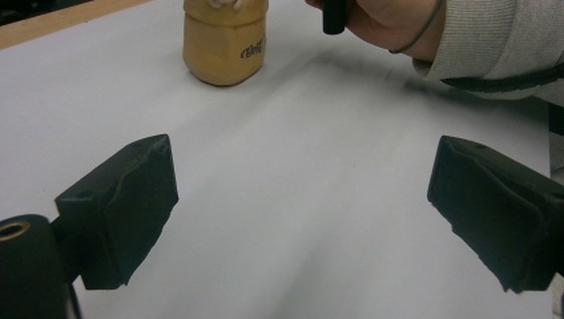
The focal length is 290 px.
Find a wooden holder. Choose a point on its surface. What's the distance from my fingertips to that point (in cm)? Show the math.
Where the fingertips would meet: at (307, 164), depth ~ 11.2 cm
Wooden holder: at (225, 41), depth ~ 25.2 cm
Ahead = object depth - fingertip depth = 25.2 - 11.2 = 14.0 cm
Right of the fingertips ~ -6.0 cm
Down from the fingertips ~ -10.5 cm
Distance = sqrt(ahead**2 + right**2 + down**2) = sqrt(14.0**2 + (-6.0)**2 + (-10.5)**2) = 18.5 cm
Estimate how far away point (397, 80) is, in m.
0.329
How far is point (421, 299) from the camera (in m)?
0.168
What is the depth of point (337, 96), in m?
0.297
